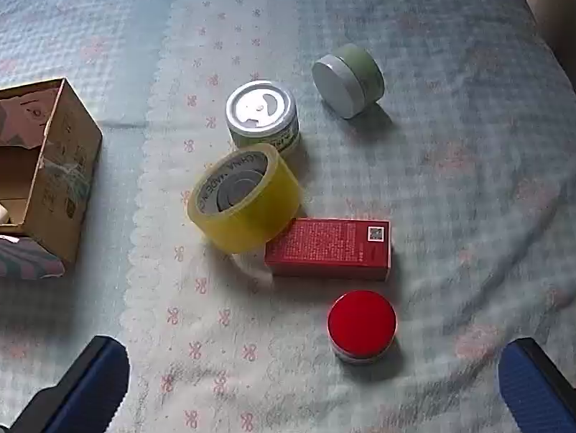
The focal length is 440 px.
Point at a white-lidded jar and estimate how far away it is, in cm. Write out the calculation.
Pixel: (347, 77)
Edge pixels: (332, 54), (367, 106)
Size in pixels = sqrt((367 - 332)^2 + (106 - 54)^2) = 63 px
Actual size: about 6.2 cm
Distance = focal length * actual size / size in pixels = 440 * 6.2 / 63 = 43.3 cm
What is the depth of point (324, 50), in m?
0.495
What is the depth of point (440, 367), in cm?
33.0
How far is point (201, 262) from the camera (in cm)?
39.3
